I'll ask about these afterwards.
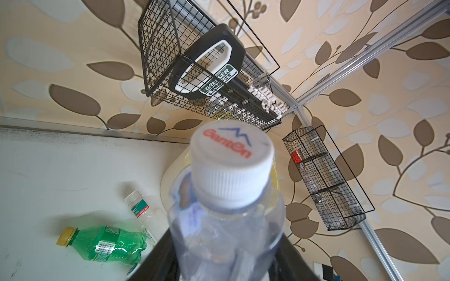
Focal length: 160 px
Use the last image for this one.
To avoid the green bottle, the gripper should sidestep right.
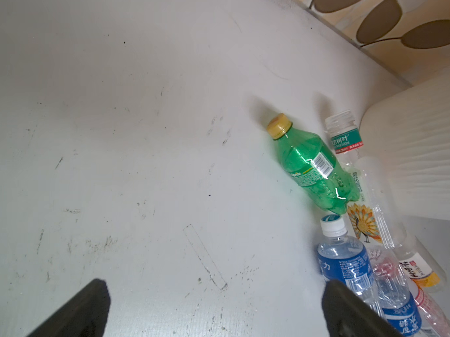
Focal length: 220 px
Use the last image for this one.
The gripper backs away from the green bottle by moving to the left.
